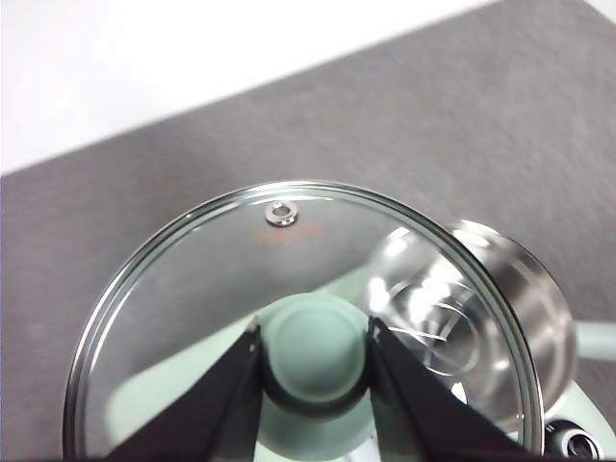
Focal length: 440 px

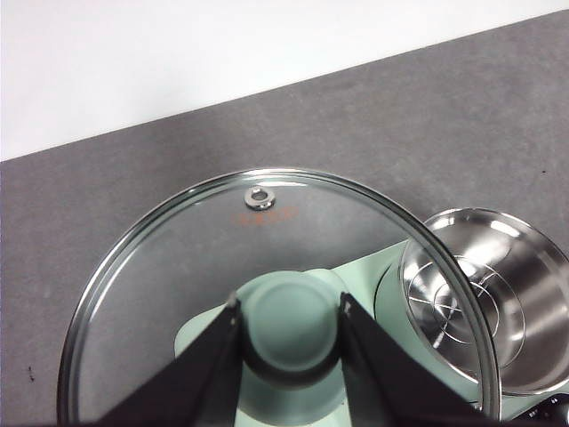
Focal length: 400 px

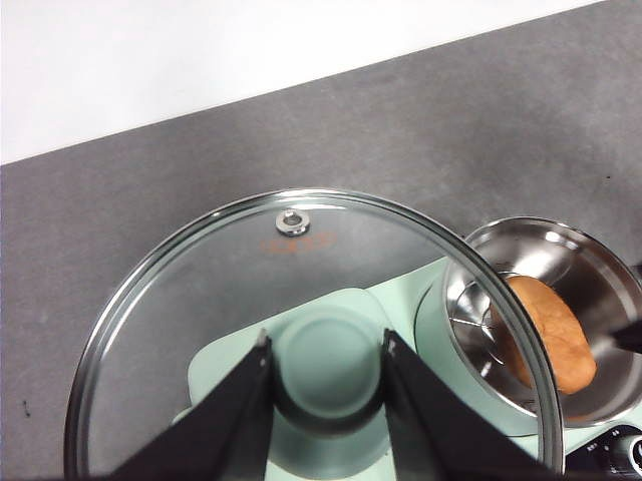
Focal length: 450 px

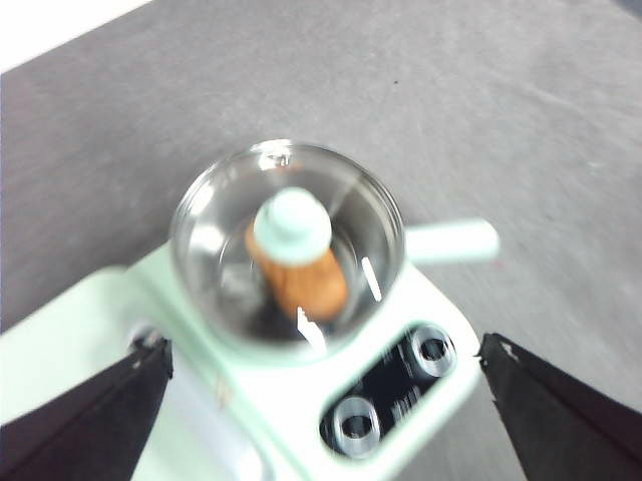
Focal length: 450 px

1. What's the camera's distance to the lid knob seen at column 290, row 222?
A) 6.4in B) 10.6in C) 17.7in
B
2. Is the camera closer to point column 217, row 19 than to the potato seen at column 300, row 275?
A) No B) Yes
A
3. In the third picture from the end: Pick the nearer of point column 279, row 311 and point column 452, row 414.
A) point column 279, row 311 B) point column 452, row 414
B
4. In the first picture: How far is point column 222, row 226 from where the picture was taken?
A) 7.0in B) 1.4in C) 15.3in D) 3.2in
A
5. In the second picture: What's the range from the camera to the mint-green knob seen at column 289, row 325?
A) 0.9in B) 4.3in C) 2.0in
B
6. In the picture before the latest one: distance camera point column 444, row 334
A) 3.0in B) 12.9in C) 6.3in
B
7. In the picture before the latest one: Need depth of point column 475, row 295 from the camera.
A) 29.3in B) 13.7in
B
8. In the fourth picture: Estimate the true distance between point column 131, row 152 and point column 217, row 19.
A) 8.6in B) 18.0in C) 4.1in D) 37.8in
A
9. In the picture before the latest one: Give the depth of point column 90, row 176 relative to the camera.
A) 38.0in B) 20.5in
B
